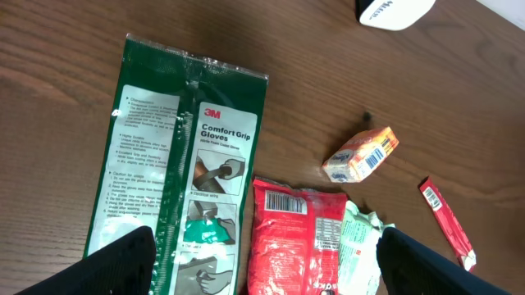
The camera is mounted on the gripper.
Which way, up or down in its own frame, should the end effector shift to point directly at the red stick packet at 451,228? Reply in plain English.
For pointing at the red stick packet at 451,228, the required vertical shift in the tool frame is down.
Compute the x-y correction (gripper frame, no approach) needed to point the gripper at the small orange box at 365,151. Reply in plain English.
To line the gripper up with the small orange box at 365,151 in its own frame, it should move 10.7 cm right and 5.4 cm down.
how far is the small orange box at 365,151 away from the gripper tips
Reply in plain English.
From the end effector fingertips to the small orange box at 365,151 it is 21.6 cm.
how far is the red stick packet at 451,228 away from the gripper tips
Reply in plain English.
From the end effector fingertips to the red stick packet at 451,228 it is 39.9 cm.
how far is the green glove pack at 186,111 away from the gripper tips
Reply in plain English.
From the end effector fingertips to the green glove pack at 186,111 it is 18.7 cm.
